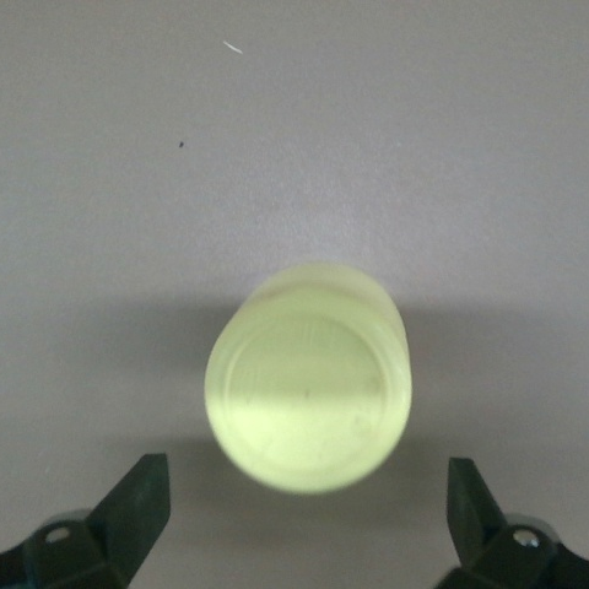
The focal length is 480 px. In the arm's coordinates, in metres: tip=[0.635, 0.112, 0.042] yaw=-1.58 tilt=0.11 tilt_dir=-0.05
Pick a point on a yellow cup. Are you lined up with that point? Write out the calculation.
Yellow cup: pixel (309, 377)
Going straight down, the gripper lands at: (318, 431)
Offset right in the image ≈ 0.002 m
Offset up in the image ≈ 0.039 m
Image right, in the arm's axes = (cos(yaw), sin(yaw)) = (cos(-1.58), sin(-1.58)) = (-0.009, -1.000)
Image up, in the arm's axes = (-sin(yaw), cos(yaw)) = (1.000, -0.009)
Move = offset right × image right + offset up × image up = 0.002 × (-0.009, -1.000) + 0.039 × (1.000, -0.009) = (0.039, -0.002) m
New position = tip + move = (0.635, 0.112) + (0.039, -0.002) = (0.674, 0.110) m
Length of the move = √(0.039² + (-0.002)²) = 0.039 m
Lined up (within 0.02 m)? 0.039 ≥ 0.02, so no
